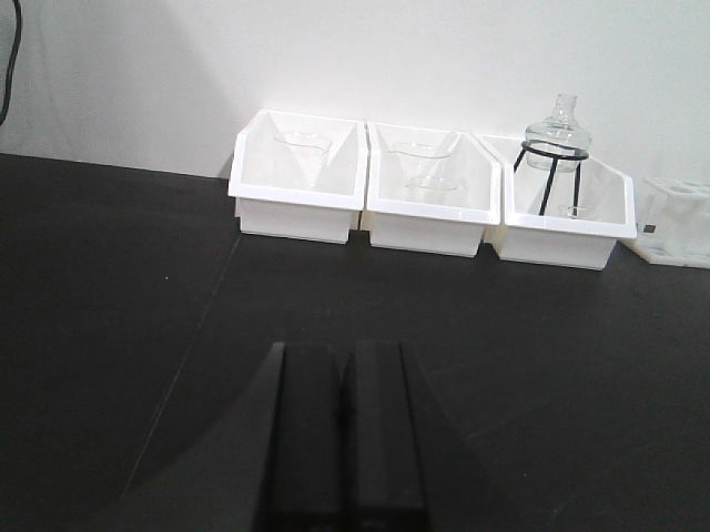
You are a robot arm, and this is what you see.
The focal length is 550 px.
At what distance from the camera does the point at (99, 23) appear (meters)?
Roughly 0.758 m.
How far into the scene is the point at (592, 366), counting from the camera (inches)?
Around 18.9 in.
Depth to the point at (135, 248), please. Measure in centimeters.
Around 58.8 cm.
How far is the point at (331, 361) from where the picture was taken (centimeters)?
Close to 10.7 cm.
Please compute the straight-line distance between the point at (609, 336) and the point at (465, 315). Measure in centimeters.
Straight line: 13.8 cm.
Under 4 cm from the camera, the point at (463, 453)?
No.
